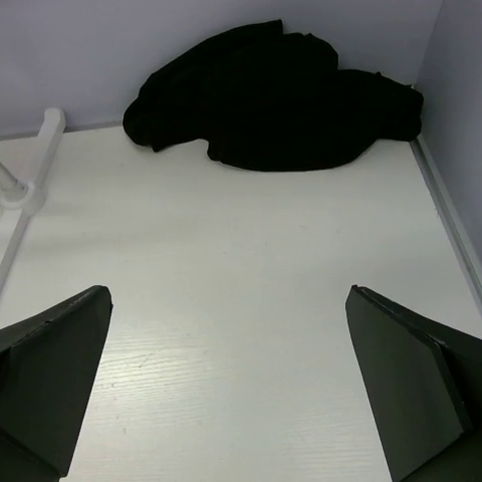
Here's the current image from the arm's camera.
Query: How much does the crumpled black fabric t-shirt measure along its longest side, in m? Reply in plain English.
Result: Measured end to end, the crumpled black fabric t-shirt is approximately 0.418 metres.
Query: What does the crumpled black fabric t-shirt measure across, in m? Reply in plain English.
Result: From the image, the width of the crumpled black fabric t-shirt is estimated at 0.197 metres.
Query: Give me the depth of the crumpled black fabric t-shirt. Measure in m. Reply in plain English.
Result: The crumpled black fabric t-shirt sits 0.560 metres from the camera.
